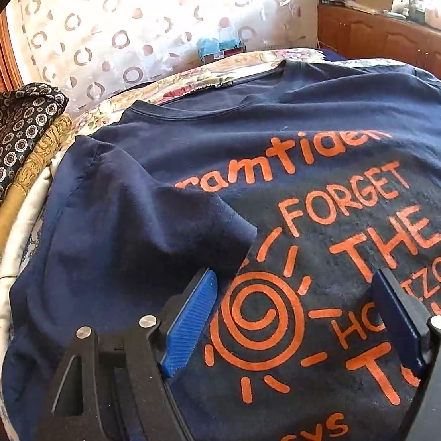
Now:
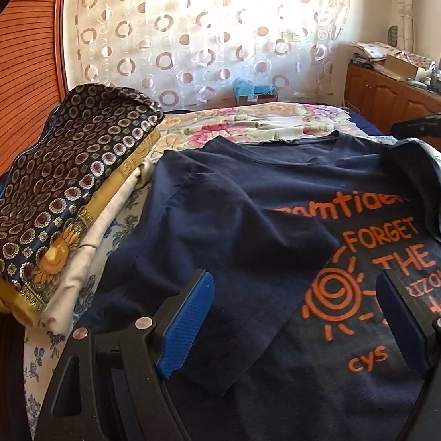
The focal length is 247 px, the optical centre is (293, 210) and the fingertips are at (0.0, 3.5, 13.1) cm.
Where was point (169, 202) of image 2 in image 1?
[67, 202]
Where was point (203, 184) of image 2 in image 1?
[100, 168]
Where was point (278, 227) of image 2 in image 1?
[164, 216]
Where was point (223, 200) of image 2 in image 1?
[106, 188]
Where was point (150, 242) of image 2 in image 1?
[41, 264]
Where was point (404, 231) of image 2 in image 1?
[386, 187]
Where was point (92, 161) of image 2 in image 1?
out of view
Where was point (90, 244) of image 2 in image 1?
[6, 275]
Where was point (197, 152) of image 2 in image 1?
[110, 128]
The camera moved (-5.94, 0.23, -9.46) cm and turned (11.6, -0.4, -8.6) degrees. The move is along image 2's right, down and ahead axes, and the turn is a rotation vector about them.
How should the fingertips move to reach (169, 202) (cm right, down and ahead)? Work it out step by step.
Same point in image 1: (67, 202)
Lens distortion: too large to triangulate
Depth ~ 23.9 cm
Right of the camera ~ -13.2 cm
Down from the camera ~ -0.9 cm
Offset = (right, down, depth) - fingertips = (-13.2, -0.9, 23.9) - (0.0, 3.5, 13.1) = (-13.2, -4.4, 10.8) cm
If I closed now, would that point be between the fingertips? no
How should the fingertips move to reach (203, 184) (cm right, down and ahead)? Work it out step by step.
Same point in image 1: (100, 168)
Lens distortion: too large to triangulate
Depth ~ 26.3 cm
Right of the camera ~ -10.1 cm
Down from the camera ~ -2.9 cm
Offset = (right, down, depth) - fingertips = (-10.1, -2.9, 26.3) - (0.0, 3.5, 13.1) = (-10.1, -6.4, 13.2) cm
If I closed now, would that point be between the fingertips? no
